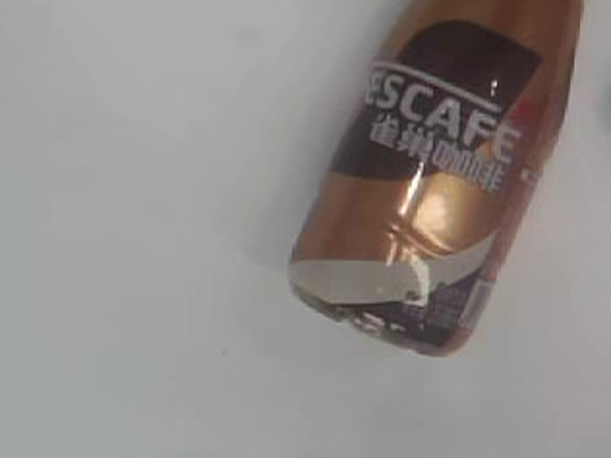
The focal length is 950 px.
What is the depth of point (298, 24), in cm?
29.1
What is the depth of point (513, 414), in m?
0.32
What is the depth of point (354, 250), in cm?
25.1
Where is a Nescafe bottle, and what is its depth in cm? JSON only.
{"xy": [443, 153], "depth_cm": 24.7}
